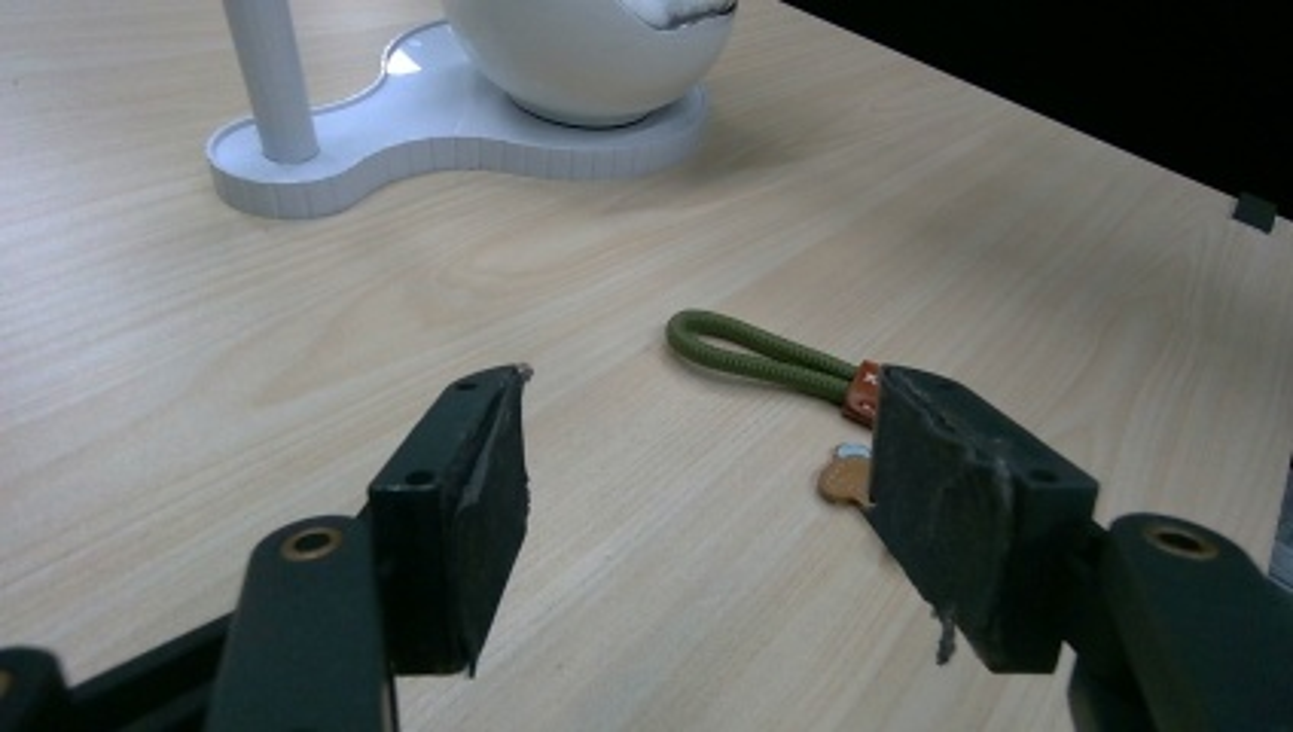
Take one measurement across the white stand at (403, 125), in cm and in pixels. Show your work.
Real span ≈ 17.7 cm
Edge pixels: (253, 105), (673, 162)
Span in the image = √((673 − 253)² + (162 − 105)²) = 424 px
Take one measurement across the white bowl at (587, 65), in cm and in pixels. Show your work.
Real span ≈ 10.4 cm
Edge pixels: (474, 64), (712, 64)
Span in the image = 712 − 474 = 238 px
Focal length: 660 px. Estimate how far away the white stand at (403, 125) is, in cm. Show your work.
Distance = focal length × real span / span in the image = 660 × 17.7 / 424 = 27.6 cm
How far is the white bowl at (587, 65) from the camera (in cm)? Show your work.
Distance = focal length × real span / span in the image = 660 × 10.4 / 238 = 28.8 cm
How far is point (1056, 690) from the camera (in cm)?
16.6
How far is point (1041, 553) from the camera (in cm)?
7.0
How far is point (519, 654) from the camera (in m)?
0.151
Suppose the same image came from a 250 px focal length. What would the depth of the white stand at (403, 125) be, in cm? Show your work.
Distance = focal length × real span / span in the image = 250 × 17.7 / 424 = 10.4 cm
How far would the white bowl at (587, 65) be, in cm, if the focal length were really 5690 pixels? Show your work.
Distance = focal length × real span / span in the image = 5690 × 10.4 / 238 = 248.6 cm
